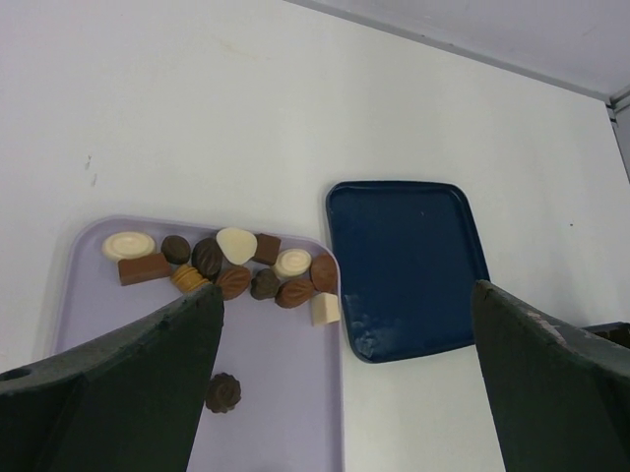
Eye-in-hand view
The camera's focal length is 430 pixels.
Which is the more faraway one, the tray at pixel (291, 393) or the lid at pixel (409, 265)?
the lid
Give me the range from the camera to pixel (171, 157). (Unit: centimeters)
39.3 centimeters
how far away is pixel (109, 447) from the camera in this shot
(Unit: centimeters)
8.2 centimeters
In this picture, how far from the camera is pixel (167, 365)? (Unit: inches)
4.2 inches
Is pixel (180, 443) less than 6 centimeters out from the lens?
no
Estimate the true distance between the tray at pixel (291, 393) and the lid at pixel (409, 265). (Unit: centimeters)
17.9 centimeters
